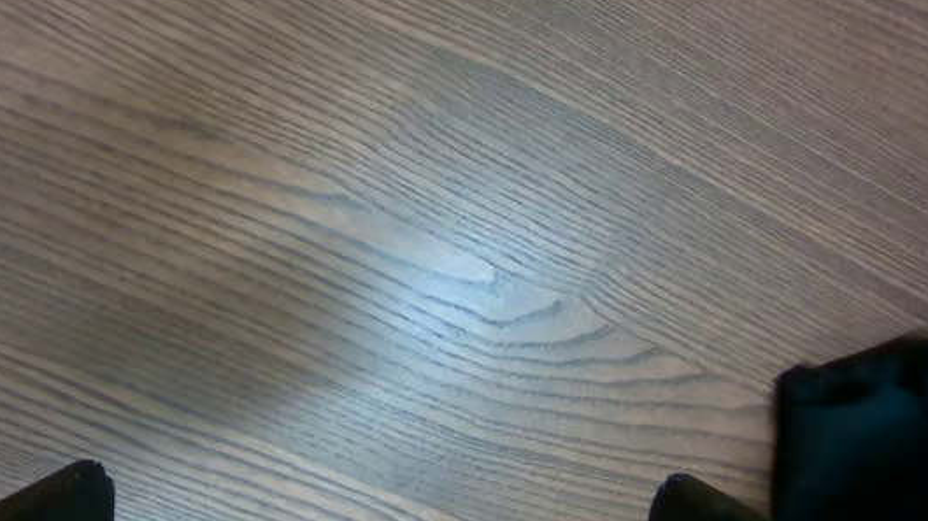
Seen from the wrist camera, the dark cloth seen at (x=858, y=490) is offset from the fingertips by 26.9 cm right.
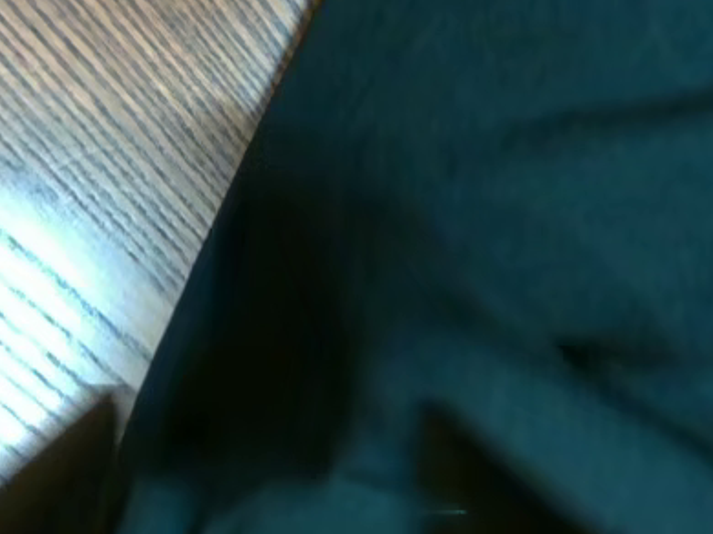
Seen from the wrist camera, the dark cloth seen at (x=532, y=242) is offset from the fingertips by 6.6 cm right.
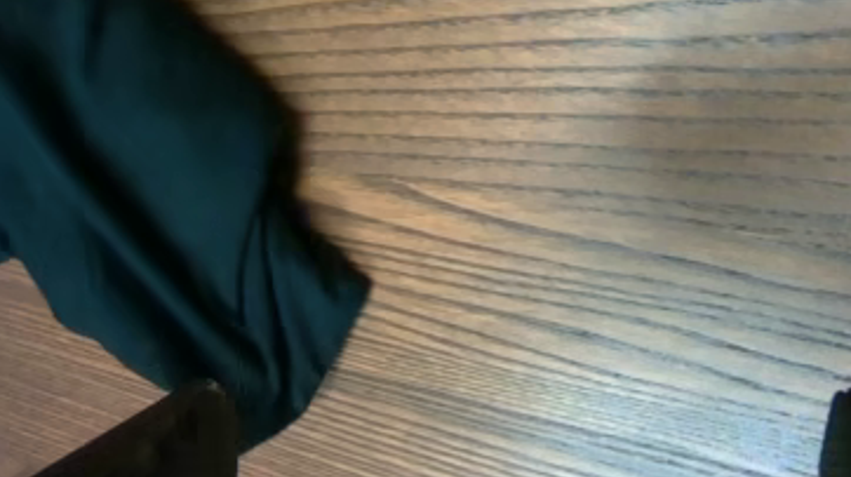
Seen from the wrist camera, the black garment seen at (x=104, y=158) is offset from the fingertips by 14.5 cm left.
